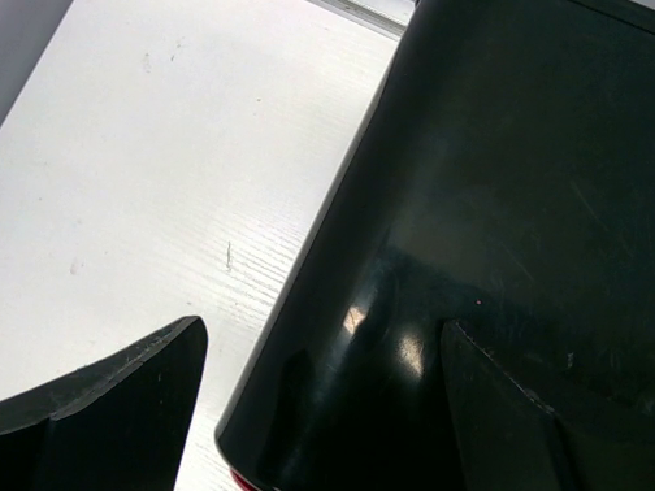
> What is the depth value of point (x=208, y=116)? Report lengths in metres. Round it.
0.37 m
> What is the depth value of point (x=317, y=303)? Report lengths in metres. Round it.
0.16 m
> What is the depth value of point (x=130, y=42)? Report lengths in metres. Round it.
0.38 m
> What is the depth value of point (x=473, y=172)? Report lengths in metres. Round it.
0.16 m
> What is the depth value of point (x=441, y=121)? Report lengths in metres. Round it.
0.16 m
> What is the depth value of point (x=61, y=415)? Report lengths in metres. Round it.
0.08 m
